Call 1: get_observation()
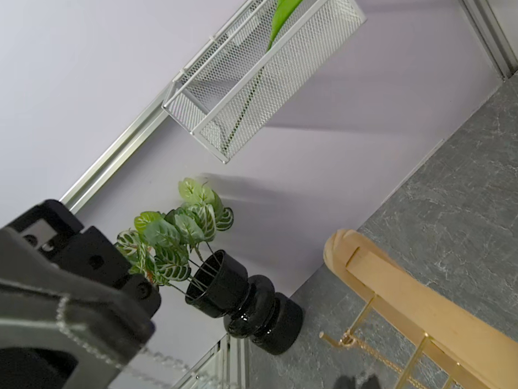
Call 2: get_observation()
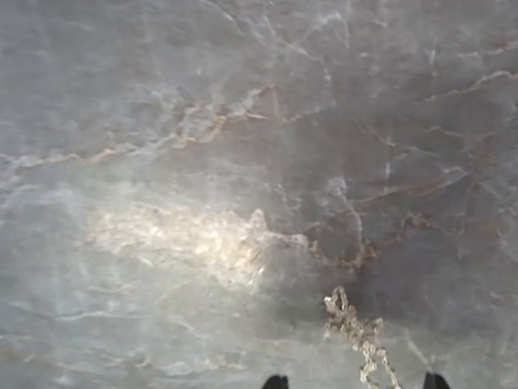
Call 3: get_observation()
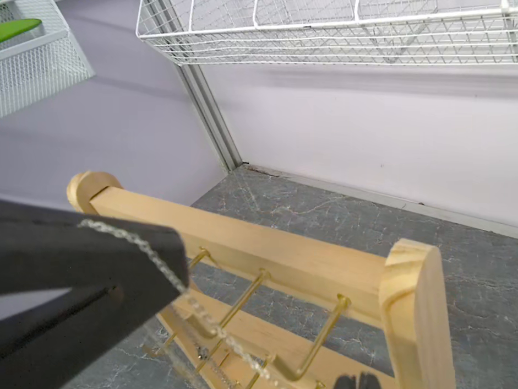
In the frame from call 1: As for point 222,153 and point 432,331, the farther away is point 222,153.
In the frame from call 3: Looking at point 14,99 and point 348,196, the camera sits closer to point 14,99.
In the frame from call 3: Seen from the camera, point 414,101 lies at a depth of 17.7 in.
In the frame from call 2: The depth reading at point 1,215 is 5.1 in.
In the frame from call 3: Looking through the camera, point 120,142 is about 29.1 in away.
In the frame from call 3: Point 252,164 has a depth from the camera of 33.5 in.
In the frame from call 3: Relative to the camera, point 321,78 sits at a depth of 21.8 in.
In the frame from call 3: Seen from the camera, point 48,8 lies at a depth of 20.3 in.
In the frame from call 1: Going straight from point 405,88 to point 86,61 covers 20.1 in.
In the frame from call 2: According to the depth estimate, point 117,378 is 5.5 in from the camera.
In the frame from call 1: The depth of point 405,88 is 25.2 in.
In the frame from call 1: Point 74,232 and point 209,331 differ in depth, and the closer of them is point 74,232.
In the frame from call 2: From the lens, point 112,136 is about 4.6 in away.
